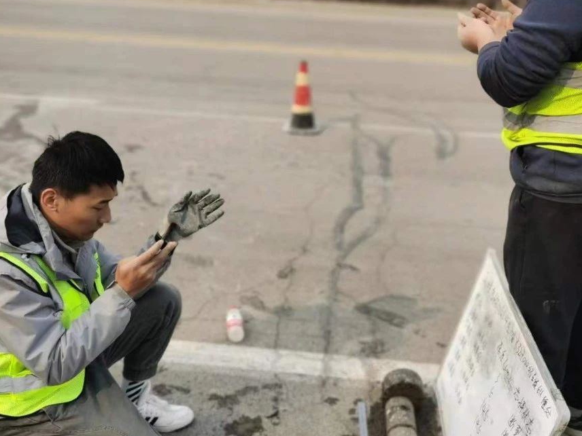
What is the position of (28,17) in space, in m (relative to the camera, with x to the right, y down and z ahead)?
(-5.14, -3.95, 13.83)

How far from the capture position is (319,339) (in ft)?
11.1

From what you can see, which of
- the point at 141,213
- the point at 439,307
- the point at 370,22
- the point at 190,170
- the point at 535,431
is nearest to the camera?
the point at 535,431

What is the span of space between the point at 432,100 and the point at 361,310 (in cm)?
530

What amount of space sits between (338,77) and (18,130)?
4482 millimetres

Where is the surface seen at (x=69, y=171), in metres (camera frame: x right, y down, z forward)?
(-0.67, -0.14, 2.12)

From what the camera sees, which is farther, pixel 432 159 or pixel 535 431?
pixel 432 159

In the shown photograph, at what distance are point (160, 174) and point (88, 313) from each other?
11.3ft

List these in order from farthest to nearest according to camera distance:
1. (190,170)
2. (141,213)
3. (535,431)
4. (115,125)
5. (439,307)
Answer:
(115,125) > (190,170) > (141,213) > (439,307) > (535,431)

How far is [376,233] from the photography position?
15.3ft

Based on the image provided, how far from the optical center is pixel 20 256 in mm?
2152

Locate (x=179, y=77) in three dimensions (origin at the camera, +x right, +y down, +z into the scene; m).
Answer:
(-1.43, -1.82, 9.01)

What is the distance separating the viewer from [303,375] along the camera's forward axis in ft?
10.2

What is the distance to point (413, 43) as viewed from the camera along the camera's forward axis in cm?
1295

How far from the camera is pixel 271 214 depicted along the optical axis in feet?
16.1

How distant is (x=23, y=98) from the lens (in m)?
7.69

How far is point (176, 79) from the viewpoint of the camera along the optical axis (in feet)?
29.2

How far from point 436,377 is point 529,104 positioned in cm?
134

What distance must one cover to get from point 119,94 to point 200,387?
5.63 metres

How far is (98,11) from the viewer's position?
15.5 m

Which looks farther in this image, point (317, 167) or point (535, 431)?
point (317, 167)

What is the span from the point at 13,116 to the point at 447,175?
14.1ft
